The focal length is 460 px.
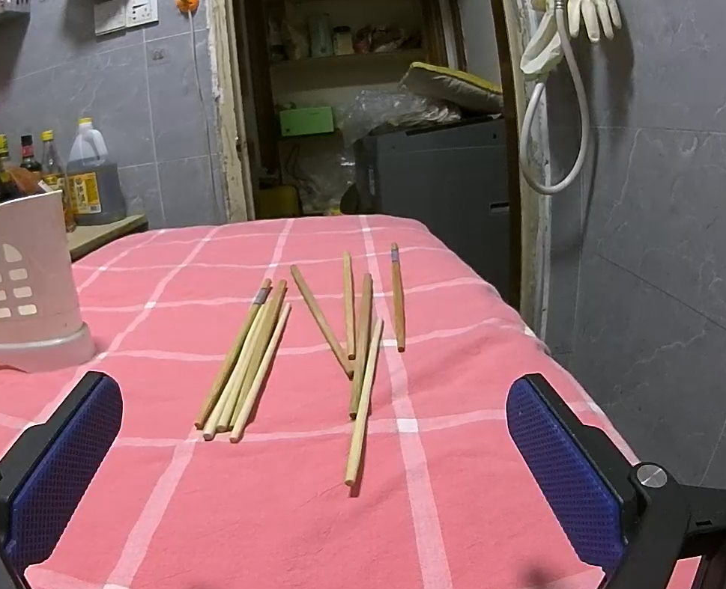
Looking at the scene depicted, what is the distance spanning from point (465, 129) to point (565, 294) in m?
0.600

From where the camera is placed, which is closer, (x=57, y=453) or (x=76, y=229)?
(x=57, y=453)

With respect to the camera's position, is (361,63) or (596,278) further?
(361,63)

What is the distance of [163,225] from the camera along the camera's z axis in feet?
3.324

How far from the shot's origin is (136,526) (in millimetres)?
151

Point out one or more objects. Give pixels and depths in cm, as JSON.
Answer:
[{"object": "pink checked tablecloth", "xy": [284, 529], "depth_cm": 15.7}]

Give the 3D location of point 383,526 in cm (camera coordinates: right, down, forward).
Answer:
(1.0, 8.7, 15.8)

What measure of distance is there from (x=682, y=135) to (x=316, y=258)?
2.120ft

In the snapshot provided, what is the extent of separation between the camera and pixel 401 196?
1381 mm

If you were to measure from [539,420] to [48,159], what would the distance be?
120.8 centimetres

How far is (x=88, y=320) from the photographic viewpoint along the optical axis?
1.229 feet

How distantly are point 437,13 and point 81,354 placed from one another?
221.5 cm

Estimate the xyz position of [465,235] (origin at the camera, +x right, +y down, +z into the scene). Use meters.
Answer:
(0.330, -0.183, 1.442)

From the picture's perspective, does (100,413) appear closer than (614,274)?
Yes

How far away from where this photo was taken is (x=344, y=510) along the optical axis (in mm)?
166

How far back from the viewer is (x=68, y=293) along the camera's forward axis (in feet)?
0.959

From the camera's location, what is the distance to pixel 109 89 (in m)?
0.892

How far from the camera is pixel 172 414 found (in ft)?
0.783
